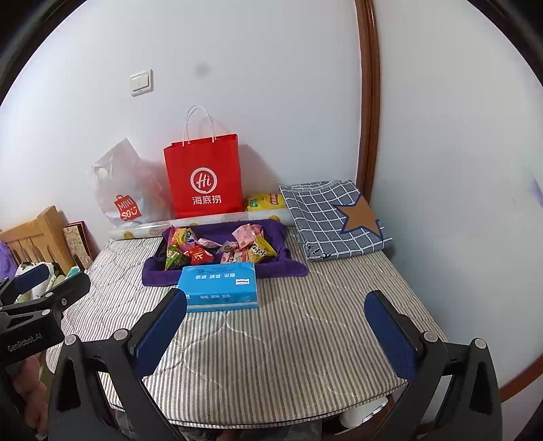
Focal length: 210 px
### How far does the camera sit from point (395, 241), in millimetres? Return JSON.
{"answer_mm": 632}

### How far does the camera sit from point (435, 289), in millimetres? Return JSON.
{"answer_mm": 437}

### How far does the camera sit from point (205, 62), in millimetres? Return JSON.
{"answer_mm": 490}

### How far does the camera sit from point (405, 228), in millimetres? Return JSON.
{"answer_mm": 572}

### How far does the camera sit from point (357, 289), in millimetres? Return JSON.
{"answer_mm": 428}

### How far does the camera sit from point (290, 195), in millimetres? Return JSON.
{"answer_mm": 635}

